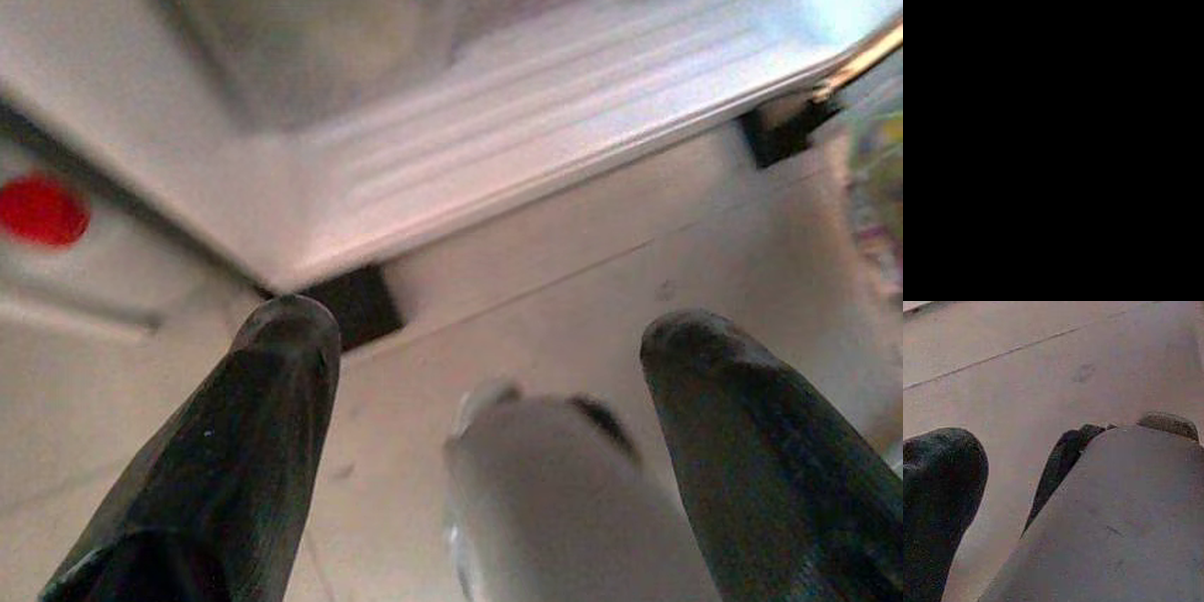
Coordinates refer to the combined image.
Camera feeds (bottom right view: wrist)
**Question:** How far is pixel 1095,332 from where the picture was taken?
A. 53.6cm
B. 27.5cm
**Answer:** A.

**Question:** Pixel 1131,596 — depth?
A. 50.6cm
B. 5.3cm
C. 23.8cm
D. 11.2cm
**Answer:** D.

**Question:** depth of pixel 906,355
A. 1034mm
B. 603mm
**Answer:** B.

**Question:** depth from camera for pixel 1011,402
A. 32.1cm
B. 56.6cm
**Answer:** B.

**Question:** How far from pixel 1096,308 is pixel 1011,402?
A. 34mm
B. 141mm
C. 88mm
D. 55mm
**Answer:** B.

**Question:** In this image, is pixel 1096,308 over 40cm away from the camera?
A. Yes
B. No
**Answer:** A.

